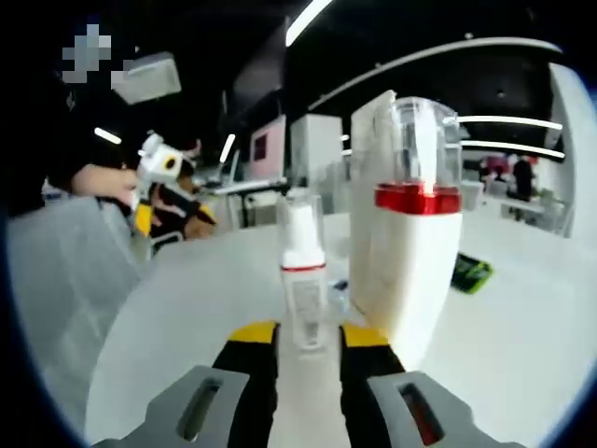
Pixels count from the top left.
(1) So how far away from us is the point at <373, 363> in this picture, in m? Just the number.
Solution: 0.069
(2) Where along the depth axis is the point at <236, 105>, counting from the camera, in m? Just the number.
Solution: 0.828
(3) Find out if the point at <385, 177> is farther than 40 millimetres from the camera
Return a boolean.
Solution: True
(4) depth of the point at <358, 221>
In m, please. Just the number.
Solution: 0.137
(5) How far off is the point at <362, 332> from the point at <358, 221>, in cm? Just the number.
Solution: 7.5
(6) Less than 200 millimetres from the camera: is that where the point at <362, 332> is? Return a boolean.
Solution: True
